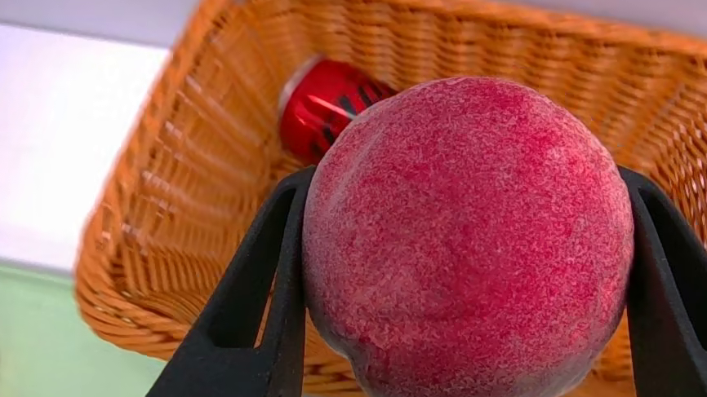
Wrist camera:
Need to know if the point at (78, 156) is further from the camera than the point at (409, 334).

yes

Who's closer to the camera, the point at (620, 121) or the point at (589, 304)?

the point at (589, 304)

Along the viewing direction, how far away is the point at (61, 250)? [cm]

about 33.0 cm

camera to the point at (594, 215) distance pls
[cm]

about 9.2 cm

Give me the direct distance from the point at (78, 156) to the point at (61, 250). [cm]

about 6.5 cm

What distance is the point at (437, 118) from the camera at? [cm]

about 10.3 cm

